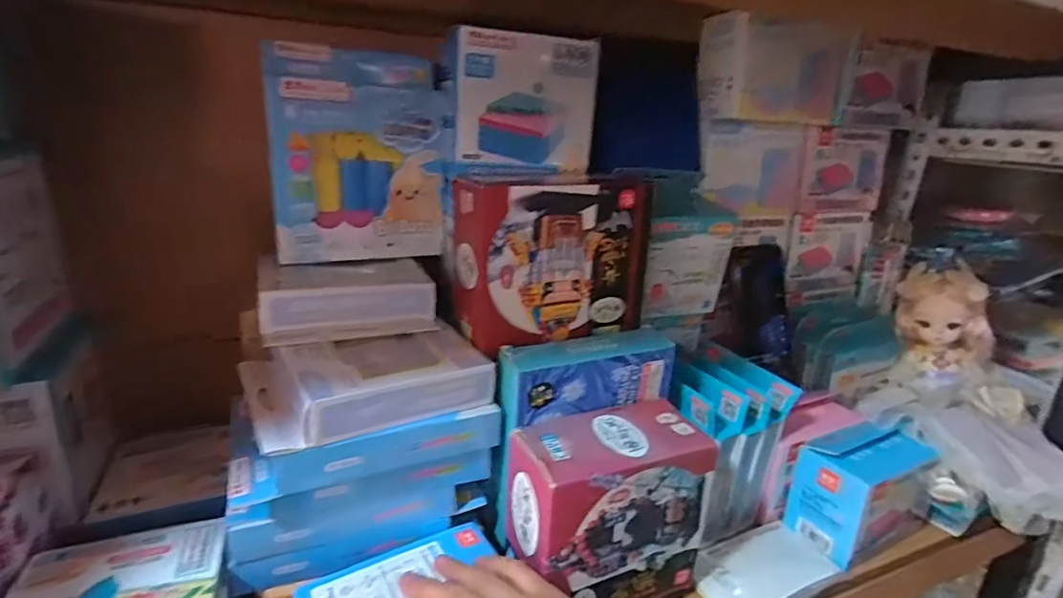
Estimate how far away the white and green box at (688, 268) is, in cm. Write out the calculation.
Edge pixels: (687, 217), (687, 315)
Physical size ≈ 9.4 cm
Size in pixels = 315 − 217 = 98 px
Focal length ≈ 540 px
Depth = focal length × physical size ÷ size in pixels = 540 × 9.4 ÷ 98 = 51.8 cm
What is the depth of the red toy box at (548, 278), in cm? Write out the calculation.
Edge pixels: (444, 262), (646, 261)
Physical size ≈ 16.8 cm
Size in pixels = √((646 − 444)² + (262 − 261)²) = 202 px
Depth = focal length × physical size ÷ size in pixels = 540 × 16.8 ÷ 202 = 44.9 cm
